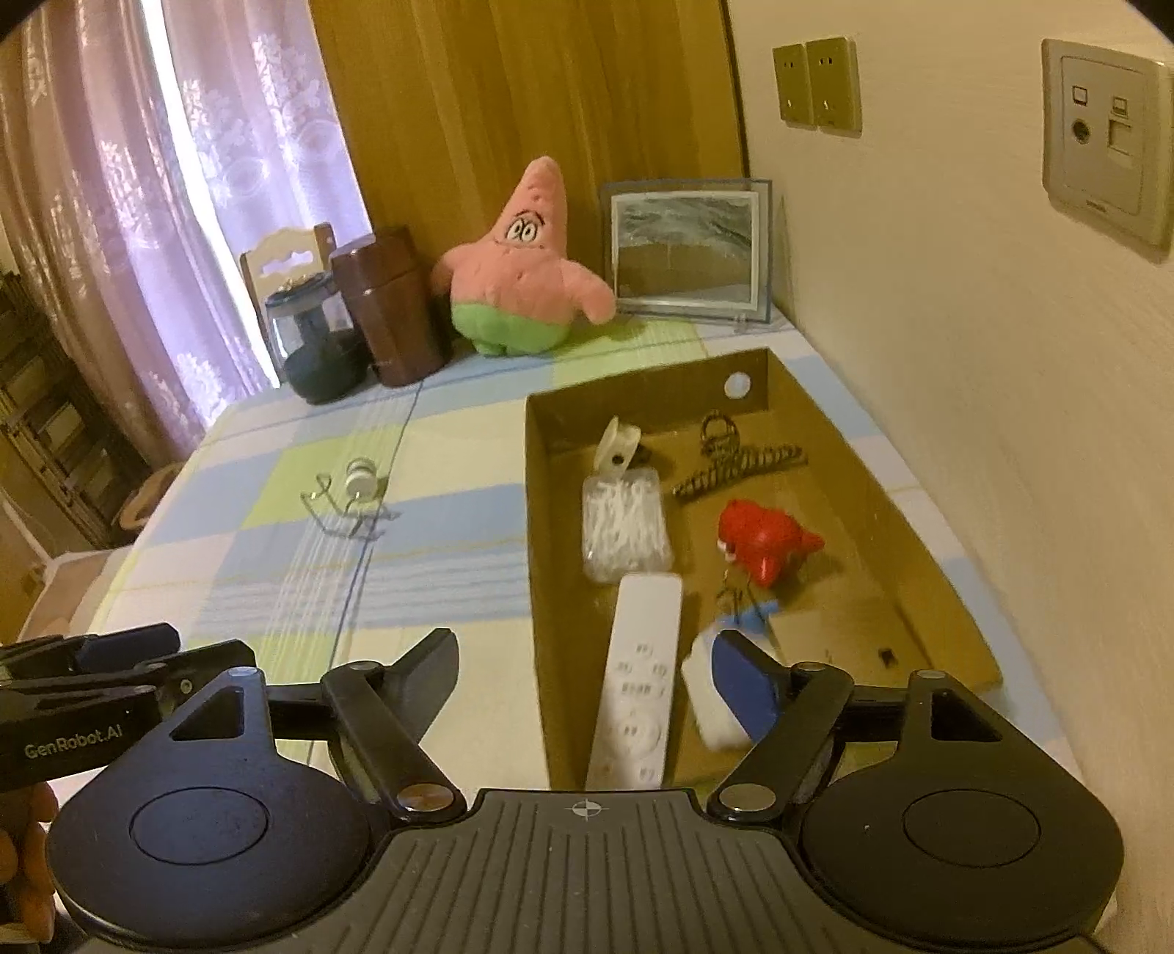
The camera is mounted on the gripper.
The estimated width of the red toy at (768, 541) is 43 millimetres.
The distance from the camera to the red toy at (768, 541) is 316 millimetres.
The camera depth at the cardboard box at (874, 594) is 312 millimetres.
